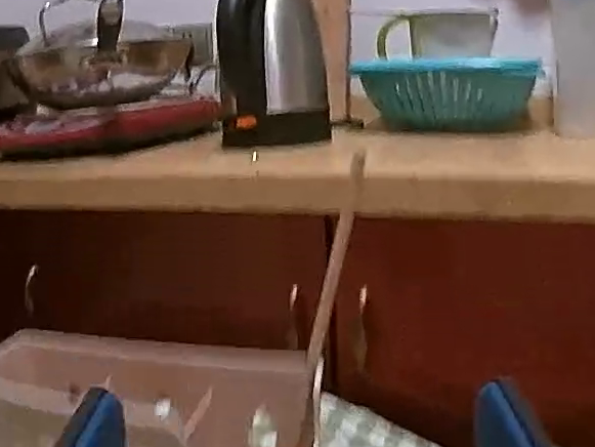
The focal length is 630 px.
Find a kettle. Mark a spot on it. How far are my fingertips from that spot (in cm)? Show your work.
Where the fingertips would meet: at (303, 410), depth: about 12.9 cm
Kettle: at (267, 38), depth: about 75.2 cm
Forward = object depth - fingertip depth = 75.2 - 12.9 = 62.3 cm
Right of the fingertips: about -3.8 cm
Down from the fingertips: about -28.2 cm
Total distance = sqrt(forward^2 + right^2 + down^2) = sqrt(62.3^2 + (-3.8)^2 + (-28.2)^2) = 68.5 cm
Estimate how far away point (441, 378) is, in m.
0.626
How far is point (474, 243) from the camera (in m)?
0.578
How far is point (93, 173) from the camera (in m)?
0.699
